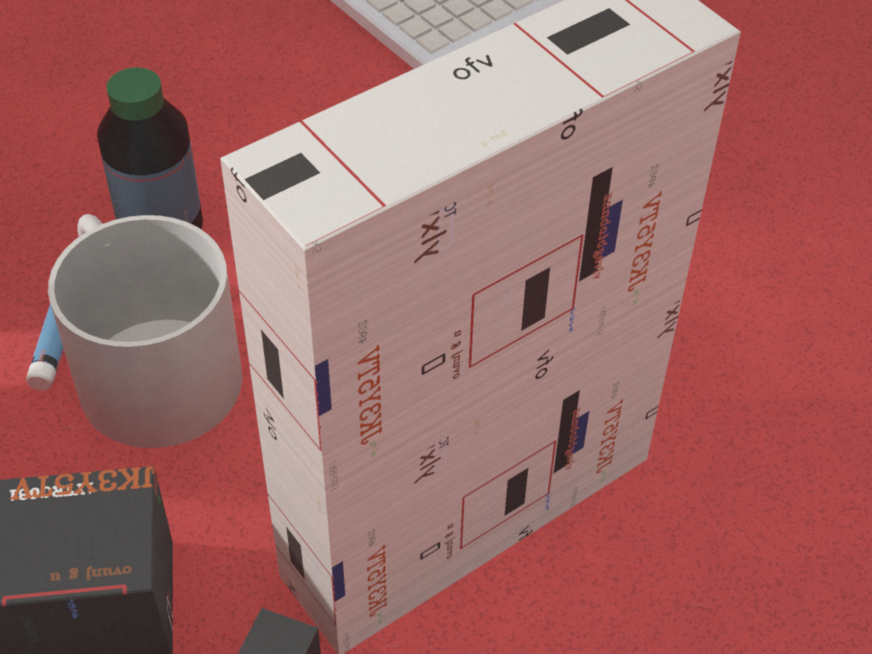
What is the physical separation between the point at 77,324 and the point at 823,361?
418 millimetres

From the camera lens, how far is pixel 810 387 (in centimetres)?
79.5

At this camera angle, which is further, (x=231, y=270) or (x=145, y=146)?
(x=231, y=270)

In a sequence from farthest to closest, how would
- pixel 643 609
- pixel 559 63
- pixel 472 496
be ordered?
pixel 643 609
pixel 472 496
pixel 559 63

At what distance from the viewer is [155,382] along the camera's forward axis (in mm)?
721

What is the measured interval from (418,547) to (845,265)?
35.0 cm

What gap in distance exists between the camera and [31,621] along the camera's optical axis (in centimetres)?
63.7

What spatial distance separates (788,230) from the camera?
0.874 metres

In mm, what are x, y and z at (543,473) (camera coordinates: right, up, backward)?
(53, -71, -692)

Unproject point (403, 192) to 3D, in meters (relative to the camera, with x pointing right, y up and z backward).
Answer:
(-0.011, 0.046, -0.483)

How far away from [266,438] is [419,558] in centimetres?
10.5

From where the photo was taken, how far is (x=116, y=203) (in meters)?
0.833

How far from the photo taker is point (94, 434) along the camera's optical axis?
768 mm

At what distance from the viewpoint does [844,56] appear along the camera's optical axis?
983mm

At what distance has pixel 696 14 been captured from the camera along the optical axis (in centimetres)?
54.8

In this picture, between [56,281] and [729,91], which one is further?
[729,91]

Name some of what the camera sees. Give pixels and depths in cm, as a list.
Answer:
- box [470, 294]: 54.6 cm

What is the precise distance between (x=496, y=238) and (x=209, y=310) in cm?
22.9
